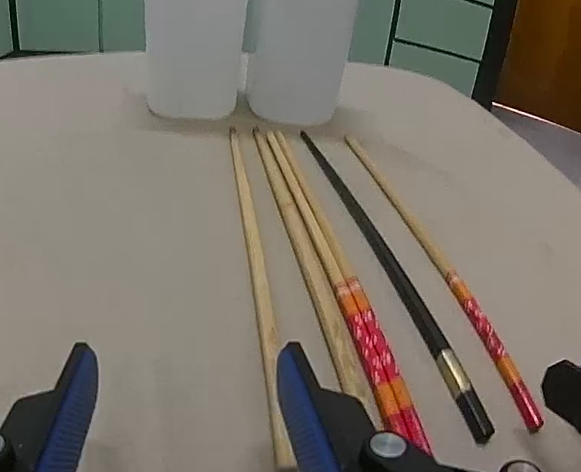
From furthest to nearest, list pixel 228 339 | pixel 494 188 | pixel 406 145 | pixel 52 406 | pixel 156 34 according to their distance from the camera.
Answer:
pixel 406 145 → pixel 494 188 → pixel 156 34 → pixel 228 339 → pixel 52 406

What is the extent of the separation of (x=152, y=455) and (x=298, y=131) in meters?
0.255

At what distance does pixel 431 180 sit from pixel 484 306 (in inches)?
4.61

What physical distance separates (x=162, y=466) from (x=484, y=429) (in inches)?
4.52

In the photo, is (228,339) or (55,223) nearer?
(228,339)

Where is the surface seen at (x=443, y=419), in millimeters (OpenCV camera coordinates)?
(60, 67, 163)

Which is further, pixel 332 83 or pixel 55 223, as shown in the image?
pixel 332 83

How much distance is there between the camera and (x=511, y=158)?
372 mm

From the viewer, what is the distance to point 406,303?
0.210 meters

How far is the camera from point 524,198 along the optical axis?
31.8 centimetres

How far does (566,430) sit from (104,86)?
15.68 inches

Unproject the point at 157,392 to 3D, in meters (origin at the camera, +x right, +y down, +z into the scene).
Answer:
(-0.044, 0.054, 0.151)

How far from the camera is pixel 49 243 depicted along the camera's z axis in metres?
0.201

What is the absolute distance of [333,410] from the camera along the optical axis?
0.093m

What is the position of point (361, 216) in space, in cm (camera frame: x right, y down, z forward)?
(3.9, -1.0, 25.6)

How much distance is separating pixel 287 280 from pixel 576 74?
2.667m

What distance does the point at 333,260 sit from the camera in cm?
21.9

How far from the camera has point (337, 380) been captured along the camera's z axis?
17.0cm

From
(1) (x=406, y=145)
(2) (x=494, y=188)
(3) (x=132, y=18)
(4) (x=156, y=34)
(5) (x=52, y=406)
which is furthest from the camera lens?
(3) (x=132, y=18)

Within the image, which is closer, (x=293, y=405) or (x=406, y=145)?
(x=293, y=405)

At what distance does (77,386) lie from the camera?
96 mm

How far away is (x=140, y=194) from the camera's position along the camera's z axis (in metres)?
0.245
